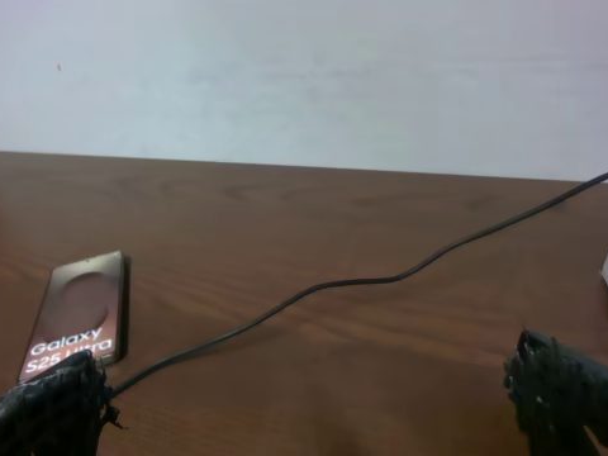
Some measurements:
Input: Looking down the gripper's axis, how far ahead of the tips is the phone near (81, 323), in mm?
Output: 225
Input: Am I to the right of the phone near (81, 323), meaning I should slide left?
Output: yep
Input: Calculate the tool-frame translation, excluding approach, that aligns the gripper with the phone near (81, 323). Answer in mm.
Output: left: 191, then down: 162
